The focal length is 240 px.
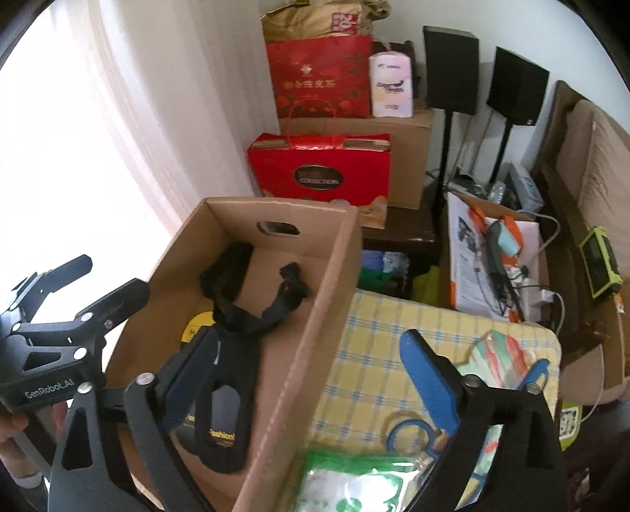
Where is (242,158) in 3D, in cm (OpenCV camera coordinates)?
(-13.1, -20.0, 43.3)

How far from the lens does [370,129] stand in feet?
1.59

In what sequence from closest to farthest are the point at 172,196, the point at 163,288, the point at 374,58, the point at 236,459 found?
the point at 236,459
the point at 163,288
the point at 172,196
the point at 374,58

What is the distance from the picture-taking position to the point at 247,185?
1.538 feet

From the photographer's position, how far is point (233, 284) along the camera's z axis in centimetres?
36.9

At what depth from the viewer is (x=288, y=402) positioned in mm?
161

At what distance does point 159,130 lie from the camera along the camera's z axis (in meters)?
0.28

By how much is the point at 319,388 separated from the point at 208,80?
46.0 cm

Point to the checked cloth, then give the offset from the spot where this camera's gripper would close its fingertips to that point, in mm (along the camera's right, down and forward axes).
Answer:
(378, 343), offset (87, 69, 159)

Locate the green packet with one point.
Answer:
(347, 485)

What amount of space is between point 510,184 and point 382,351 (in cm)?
91.4

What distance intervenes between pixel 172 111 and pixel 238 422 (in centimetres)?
45.1

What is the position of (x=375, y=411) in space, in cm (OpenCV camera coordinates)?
(7.9, 17.8, 23.9)

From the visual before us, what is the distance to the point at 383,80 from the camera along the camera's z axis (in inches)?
16.29

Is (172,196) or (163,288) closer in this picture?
(163,288)

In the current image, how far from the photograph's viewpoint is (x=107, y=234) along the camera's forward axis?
0.900 feet

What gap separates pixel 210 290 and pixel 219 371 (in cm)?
13.1

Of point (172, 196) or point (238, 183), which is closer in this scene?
point (172, 196)

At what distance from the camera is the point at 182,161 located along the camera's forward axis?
349mm
